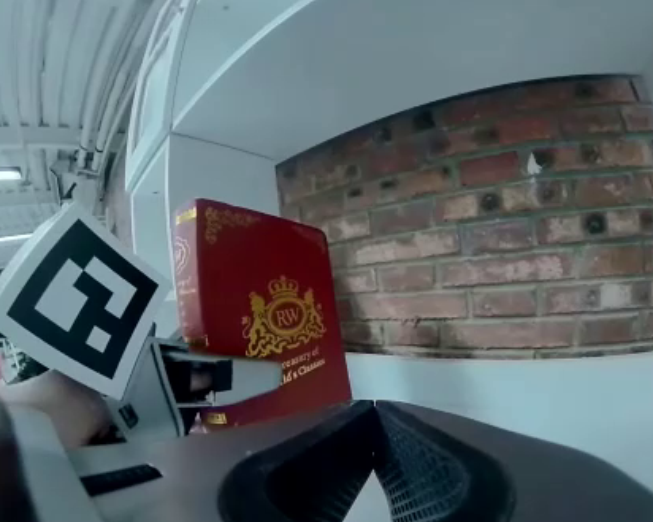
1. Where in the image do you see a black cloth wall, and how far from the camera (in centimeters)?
This image doesn't seem to have a black cloth wall in it.
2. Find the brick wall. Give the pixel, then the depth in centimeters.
(500, 219), 33.4 cm
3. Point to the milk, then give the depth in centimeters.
This photo doesn't show any milk.
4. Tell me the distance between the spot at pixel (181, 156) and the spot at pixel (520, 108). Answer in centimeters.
Roughly 56.5 cm.
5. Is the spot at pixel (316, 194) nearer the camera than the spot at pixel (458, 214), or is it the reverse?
The spot at pixel (458, 214) is nearer.
